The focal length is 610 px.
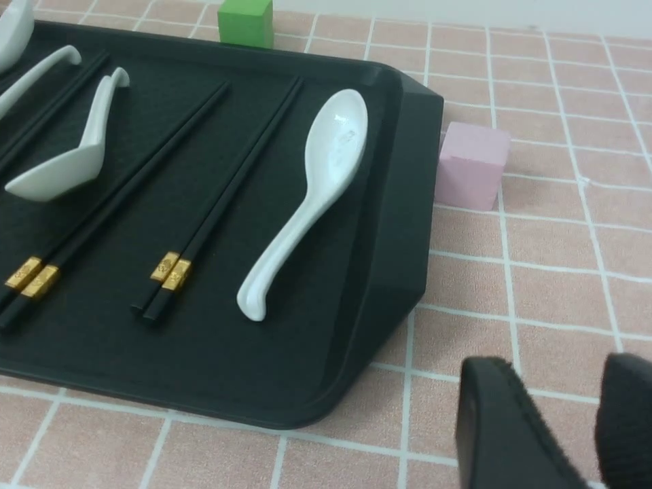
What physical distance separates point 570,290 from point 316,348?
140 mm

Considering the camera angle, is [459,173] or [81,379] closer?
[81,379]

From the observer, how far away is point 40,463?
0.822ft

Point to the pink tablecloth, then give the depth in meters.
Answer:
(573,238), 0.361 meters

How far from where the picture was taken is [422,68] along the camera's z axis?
1.673ft

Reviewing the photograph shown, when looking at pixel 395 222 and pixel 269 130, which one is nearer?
pixel 395 222

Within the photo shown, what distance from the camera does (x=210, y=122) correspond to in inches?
17.09

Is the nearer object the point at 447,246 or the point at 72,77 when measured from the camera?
the point at 447,246

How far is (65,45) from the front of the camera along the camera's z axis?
1.623ft

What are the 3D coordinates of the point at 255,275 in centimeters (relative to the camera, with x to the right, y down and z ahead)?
(-3.5, 1.5, 29.9)

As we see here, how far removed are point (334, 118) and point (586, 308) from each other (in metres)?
0.183

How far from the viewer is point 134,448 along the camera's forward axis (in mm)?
256

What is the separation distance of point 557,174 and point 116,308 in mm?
284

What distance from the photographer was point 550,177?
403mm

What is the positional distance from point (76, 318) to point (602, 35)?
50.0 centimetres

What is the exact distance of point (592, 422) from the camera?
0.269 metres

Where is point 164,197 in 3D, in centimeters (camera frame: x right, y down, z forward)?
(-9.9, -2.9, 37.5)

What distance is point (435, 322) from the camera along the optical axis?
310 mm
